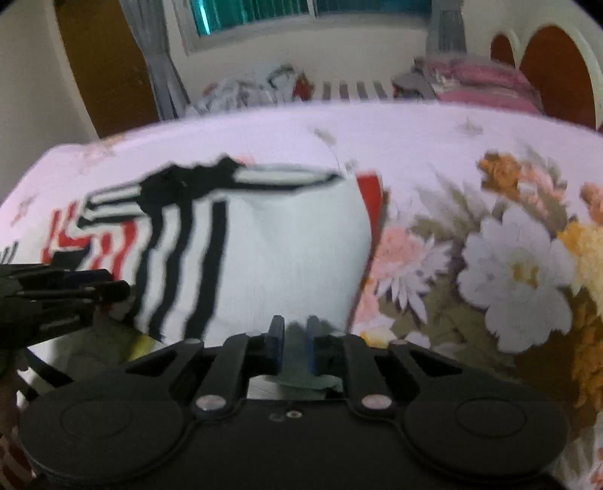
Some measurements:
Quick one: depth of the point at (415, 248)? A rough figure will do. Approximately 22 cm
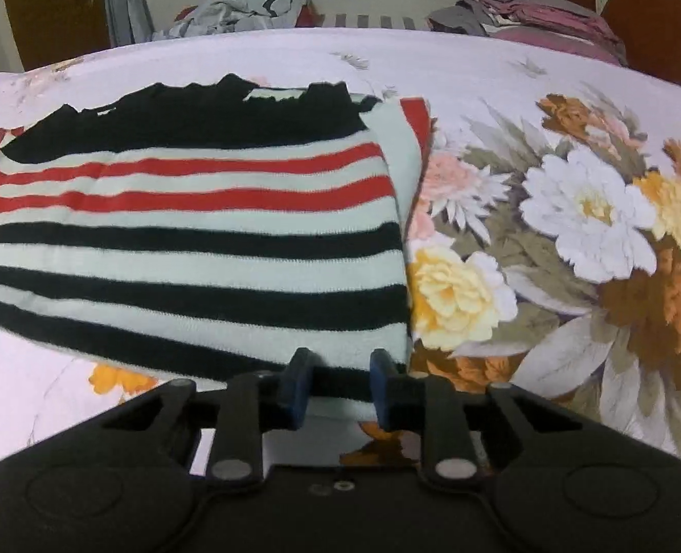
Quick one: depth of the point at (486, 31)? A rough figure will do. Approximately 81 cm
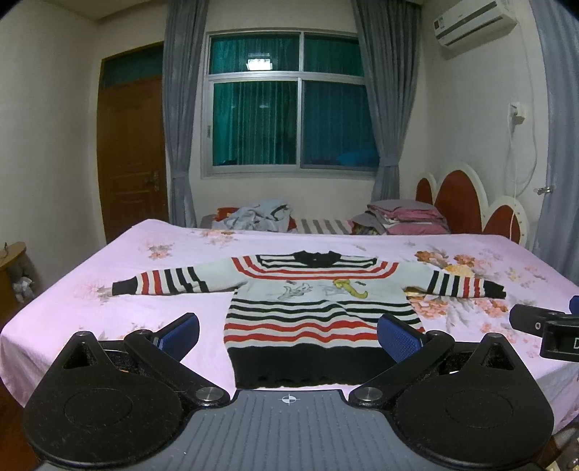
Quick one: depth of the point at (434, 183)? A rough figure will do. Approximately 206 cm
